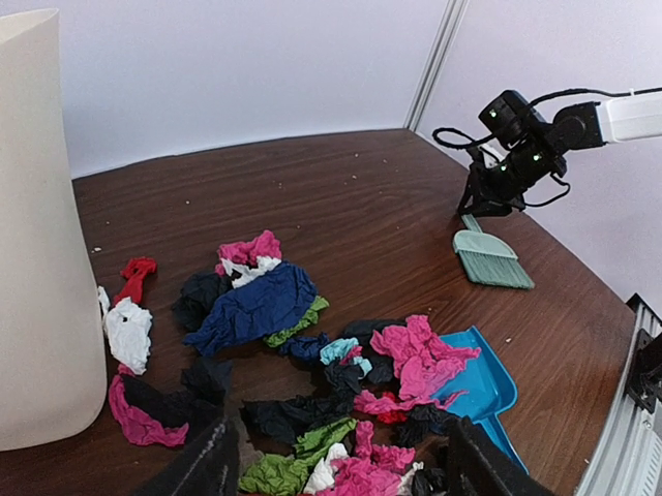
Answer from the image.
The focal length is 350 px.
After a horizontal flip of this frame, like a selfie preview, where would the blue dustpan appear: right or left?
left

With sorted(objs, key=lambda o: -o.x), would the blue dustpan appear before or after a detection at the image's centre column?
before

